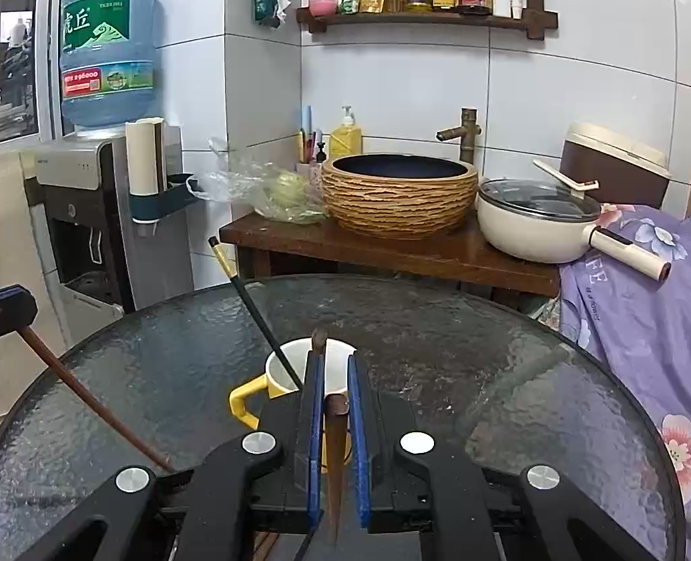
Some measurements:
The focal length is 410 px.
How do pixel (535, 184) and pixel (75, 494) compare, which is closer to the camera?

Pixel (75, 494).

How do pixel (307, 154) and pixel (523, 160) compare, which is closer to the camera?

Pixel (523, 160).

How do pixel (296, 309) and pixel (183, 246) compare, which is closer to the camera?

Pixel (296, 309).

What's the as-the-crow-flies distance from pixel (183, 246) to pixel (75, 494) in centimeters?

Approx. 90.8 centimeters.

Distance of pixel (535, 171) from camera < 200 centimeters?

Yes.

